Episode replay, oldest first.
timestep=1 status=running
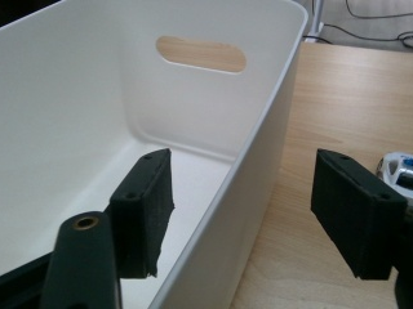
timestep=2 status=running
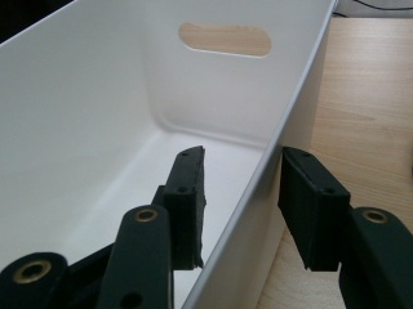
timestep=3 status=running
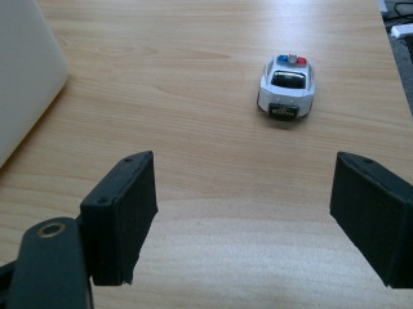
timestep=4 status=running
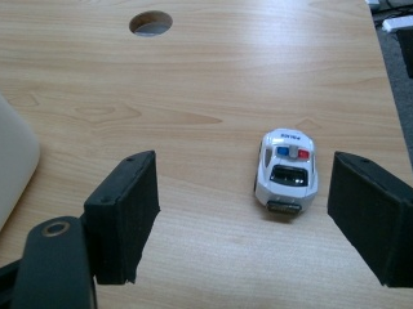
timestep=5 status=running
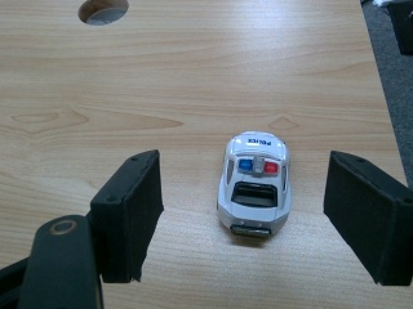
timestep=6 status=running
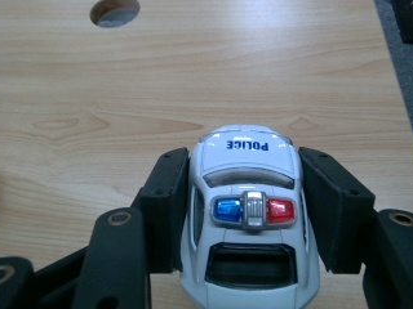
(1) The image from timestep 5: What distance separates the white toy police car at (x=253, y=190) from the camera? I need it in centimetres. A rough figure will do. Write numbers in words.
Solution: fifteen centimetres
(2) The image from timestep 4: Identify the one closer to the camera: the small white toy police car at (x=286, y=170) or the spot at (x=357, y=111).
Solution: the small white toy police car at (x=286, y=170)
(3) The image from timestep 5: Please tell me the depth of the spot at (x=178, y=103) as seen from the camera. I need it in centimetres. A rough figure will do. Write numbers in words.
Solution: twenty-two centimetres
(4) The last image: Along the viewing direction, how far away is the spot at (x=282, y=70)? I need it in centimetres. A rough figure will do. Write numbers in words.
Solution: twenty-three centimetres
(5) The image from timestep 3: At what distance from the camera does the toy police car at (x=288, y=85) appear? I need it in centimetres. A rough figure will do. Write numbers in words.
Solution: twenty centimetres
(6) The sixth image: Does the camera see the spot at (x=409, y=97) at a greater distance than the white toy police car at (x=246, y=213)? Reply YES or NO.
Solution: YES
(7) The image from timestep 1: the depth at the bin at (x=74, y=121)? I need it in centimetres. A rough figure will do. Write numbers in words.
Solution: twenty-five centimetres
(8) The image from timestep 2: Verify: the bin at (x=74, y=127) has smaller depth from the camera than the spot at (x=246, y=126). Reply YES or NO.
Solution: YES
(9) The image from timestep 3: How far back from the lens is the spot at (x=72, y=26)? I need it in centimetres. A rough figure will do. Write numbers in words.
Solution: thirty-two centimetres
